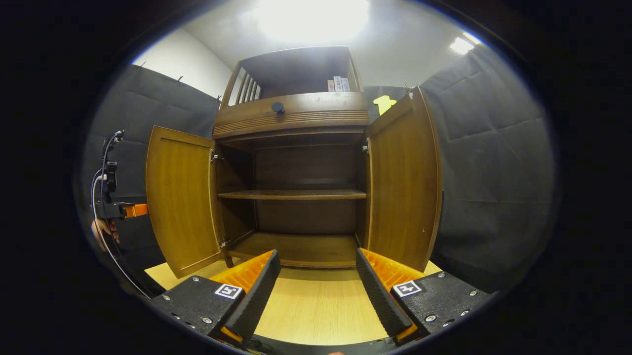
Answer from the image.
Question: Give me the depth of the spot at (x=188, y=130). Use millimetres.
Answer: 770

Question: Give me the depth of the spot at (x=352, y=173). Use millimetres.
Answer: 747

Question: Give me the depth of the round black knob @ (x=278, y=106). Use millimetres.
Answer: 408

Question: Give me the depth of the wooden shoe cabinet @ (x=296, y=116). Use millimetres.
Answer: 445

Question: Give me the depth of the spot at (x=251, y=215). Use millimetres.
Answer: 729

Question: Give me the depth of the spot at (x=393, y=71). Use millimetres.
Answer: 1036

